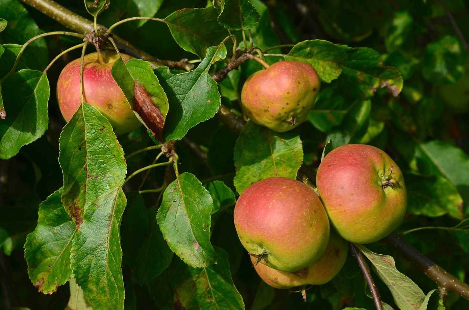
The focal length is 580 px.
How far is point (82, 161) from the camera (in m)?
0.413
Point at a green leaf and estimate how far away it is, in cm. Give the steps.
Position in the image: (89, 160)
Endpoints: (78, 224), (92, 107)
Span in pixels = √((92 - 78)² + (224 - 107)²) = 118 px
Physical span ≈ 8.4 cm
Depth = focal length · physical span / span in pixels = 580 · 8.4 / 118 = 41.3 cm
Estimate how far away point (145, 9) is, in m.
0.511
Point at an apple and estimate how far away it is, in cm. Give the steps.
Position in the image: (362, 192)
Endpoints: (341, 146), (381, 238)
Span in pixels = √((381 - 341)² + (238 - 146)²) = 100 px
Physical span ≈ 6.8 cm
Depth = focal length · physical span / span in pixels = 580 · 6.8 / 100 = 39.4 cm
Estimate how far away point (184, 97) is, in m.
0.414
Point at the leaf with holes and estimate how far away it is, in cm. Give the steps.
Position in the image: (50, 246)
Endpoints: (45, 293), (57, 190)
Span in pixels = √((57 - 45)² + (293 - 190)²) = 104 px
Physical span ≈ 7.9 cm
Depth = focal length · physical span / span in pixels = 580 · 7.9 / 104 = 44.1 cm
